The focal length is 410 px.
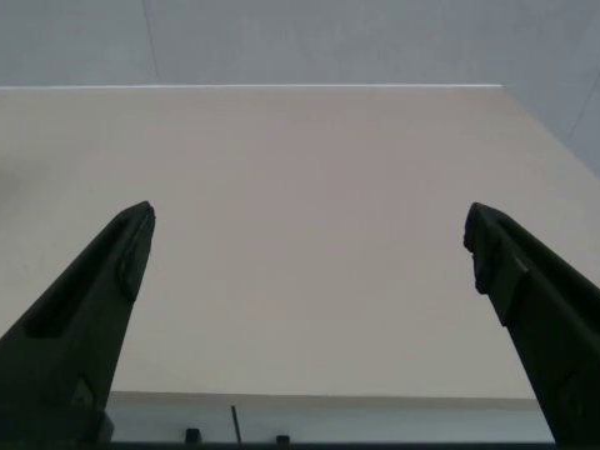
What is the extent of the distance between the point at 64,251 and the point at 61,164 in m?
0.170

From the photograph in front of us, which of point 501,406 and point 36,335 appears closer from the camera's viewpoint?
point 36,335

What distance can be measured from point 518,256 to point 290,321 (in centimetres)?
25.5

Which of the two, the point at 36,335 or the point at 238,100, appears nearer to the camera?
the point at 36,335

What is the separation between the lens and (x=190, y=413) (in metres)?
0.303

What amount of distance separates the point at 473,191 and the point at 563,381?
43.5 cm

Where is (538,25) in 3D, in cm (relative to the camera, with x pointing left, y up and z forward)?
(-37.9, 31.8, 65.7)

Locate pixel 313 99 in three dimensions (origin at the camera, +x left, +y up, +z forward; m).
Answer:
(-0.021, 0.207, 0.673)

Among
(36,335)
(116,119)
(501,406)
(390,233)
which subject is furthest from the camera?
(116,119)

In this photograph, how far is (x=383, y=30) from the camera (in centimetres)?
66.1

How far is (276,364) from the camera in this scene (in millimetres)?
303

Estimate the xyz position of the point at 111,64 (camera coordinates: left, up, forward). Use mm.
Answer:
(326, 278, 688)

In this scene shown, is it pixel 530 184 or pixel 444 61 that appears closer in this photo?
pixel 530 184

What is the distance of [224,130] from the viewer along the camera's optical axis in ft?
1.901

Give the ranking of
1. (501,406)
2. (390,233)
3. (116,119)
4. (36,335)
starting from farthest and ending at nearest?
(116,119) → (390,233) → (501,406) → (36,335)

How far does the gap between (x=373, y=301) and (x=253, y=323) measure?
0.344 ft

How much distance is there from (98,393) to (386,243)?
35.7 cm

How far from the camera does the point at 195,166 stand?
503mm

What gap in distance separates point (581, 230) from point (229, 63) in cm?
57.0

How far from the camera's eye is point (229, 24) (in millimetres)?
653

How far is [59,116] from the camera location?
59.3 cm

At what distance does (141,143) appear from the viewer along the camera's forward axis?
54.1 cm

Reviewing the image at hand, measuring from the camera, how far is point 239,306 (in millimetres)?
341
